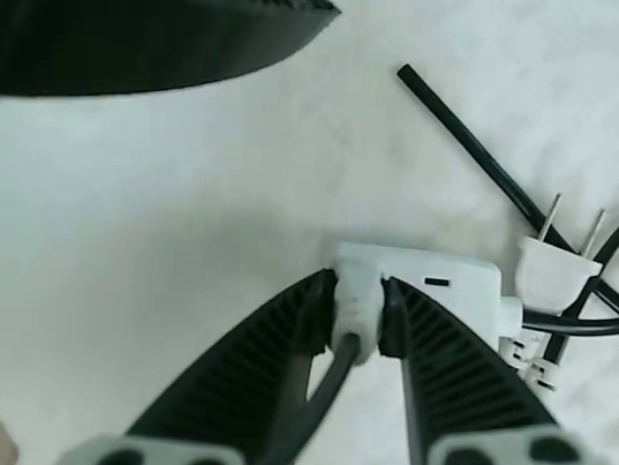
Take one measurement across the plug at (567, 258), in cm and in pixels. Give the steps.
True span ≈ 2.5 cm
Opposite edges: (521, 242), (600, 271)
Apparent span = sqrt((600 - 521)^2 + (271 - 242)^2) = 84 px
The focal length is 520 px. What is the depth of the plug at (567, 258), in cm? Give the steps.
Distance from the camera = focal length * true span / apparent span = 520 * 2.5 / 84 = 15.5 cm
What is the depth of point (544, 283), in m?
0.151
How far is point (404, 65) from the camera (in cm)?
14.5
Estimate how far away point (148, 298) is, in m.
0.146
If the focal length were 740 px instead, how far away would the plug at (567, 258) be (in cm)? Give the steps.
Distance from the camera = focal length * true span / apparent span = 740 * 2.5 / 84 = 22.0 cm
